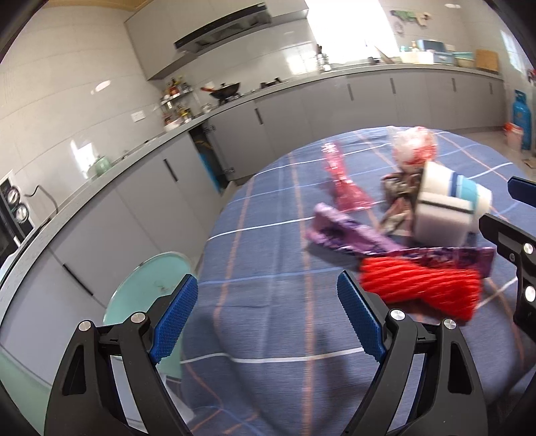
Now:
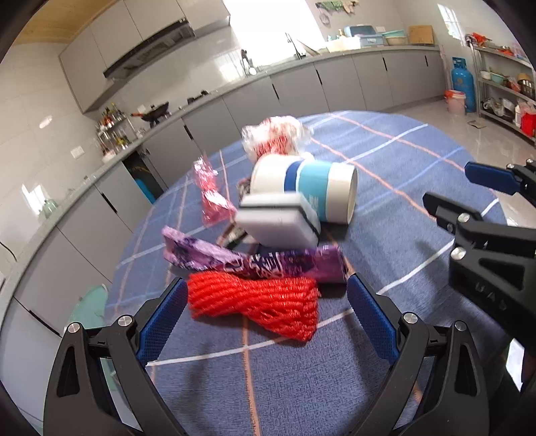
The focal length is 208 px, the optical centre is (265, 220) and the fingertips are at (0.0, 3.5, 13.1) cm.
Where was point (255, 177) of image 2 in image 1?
[425, 177]
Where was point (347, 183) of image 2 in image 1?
[487, 200]
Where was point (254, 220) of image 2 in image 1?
[437, 216]
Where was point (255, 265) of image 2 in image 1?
[433, 255]
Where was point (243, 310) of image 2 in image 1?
[430, 294]
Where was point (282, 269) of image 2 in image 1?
[456, 261]
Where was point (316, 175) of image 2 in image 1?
[469, 188]
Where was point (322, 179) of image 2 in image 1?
[473, 193]
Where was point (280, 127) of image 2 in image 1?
[429, 137]
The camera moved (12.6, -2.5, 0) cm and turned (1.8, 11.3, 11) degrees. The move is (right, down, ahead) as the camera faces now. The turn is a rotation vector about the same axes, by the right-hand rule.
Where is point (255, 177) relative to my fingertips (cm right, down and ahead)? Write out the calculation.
Match in image 1: (425, 177)
Lens distortion: too large to triangulate
Depth ≈ 18.7 cm
Right of the camera = (x − centre x) × depth / focal length = (255 − 265) × 18.7 / 208 = -0.9 cm
Down from the camera = (y − centre y) × depth / focal length = (177 − 220) × 18.7 / 208 = -3.9 cm
Offset = (right, down, depth) − fingertips = (-0.9, -3.9, 18.7) − (0.0, 3.5, 13.1) = (-0.9, -7.4, 5.6) cm
Between the fingers? no
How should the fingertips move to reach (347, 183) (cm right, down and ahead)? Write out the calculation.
Match in image 1: (487, 200)
Lens distortion: too large to triangulate
Depth ≈ 15.6 cm
Right of the camera ≈ 6.6 cm
Down from the camera ≈ -2.9 cm
Offset = (right, down, depth) − fingertips = (6.6, -2.9, 15.6) − (0.0, 3.5, 13.1) = (6.6, -6.4, 2.5) cm
Between the fingers? no
